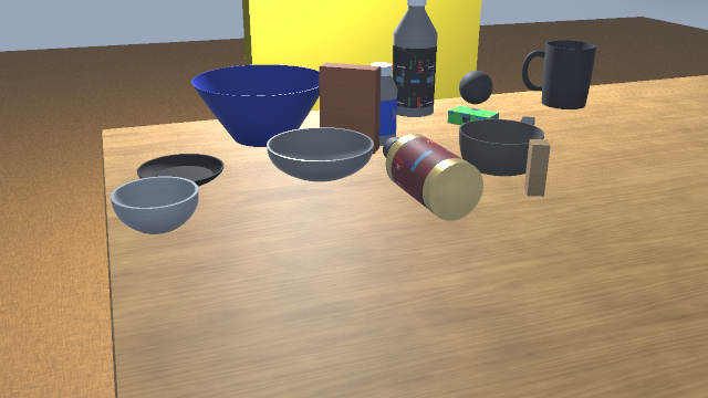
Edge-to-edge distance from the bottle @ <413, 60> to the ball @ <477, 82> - 5.8 cm
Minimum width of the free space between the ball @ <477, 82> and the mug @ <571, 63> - 5.7 cm
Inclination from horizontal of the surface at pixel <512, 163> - 77 degrees
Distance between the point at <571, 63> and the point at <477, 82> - 15.2 cm
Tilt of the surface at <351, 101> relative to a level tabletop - 90 degrees
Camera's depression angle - 23 degrees
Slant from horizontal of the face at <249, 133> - 57 degrees
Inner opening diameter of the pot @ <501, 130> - 10.5 cm
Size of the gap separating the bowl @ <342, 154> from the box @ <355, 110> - 2.9 cm
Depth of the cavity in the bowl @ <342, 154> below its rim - 3.8 cm
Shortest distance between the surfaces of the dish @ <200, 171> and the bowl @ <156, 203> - 3.7 cm
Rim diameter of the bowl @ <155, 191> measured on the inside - 8.2 cm
